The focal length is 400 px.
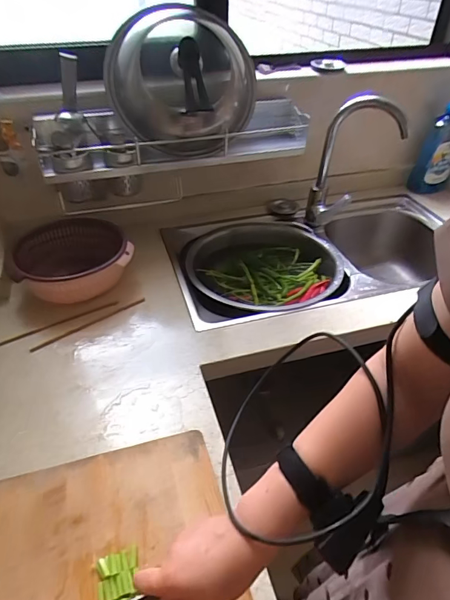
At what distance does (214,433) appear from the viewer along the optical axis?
0.61 metres

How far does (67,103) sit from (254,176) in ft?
1.59

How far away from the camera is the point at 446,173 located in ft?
3.79

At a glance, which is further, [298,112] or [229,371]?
[298,112]

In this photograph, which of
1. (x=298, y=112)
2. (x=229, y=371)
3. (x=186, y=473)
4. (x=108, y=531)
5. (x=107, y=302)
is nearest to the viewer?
(x=108, y=531)

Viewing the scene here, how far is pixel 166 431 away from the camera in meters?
0.61

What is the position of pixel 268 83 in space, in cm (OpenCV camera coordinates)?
(10.2, -50.9, 96.5)

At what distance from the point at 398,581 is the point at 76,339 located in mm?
618

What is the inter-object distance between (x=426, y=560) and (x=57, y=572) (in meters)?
0.39

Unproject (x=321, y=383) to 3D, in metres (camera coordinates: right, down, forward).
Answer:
(0.334, 0.289, 1.386)

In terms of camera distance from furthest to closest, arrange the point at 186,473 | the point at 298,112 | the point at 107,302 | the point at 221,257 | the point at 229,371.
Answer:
the point at 221,257 → the point at 298,112 → the point at 107,302 → the point at 229,371 → the point at 186,473

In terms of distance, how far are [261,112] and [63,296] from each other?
622 millimetres

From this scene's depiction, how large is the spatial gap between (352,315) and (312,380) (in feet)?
2.08

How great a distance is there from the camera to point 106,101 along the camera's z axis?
36.65 inches

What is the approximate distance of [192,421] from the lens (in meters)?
0.62

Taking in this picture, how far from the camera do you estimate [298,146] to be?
3.198 feet

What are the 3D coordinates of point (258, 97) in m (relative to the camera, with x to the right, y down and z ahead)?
(0.079, -0.477, 0.967)

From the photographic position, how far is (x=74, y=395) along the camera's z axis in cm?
66.7

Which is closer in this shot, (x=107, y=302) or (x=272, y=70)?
(x=107, y=302)

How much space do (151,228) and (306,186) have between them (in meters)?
0.47

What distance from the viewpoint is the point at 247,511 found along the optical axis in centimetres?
37.3

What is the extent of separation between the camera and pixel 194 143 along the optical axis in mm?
911

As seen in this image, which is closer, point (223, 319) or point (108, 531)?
point (108, 531)
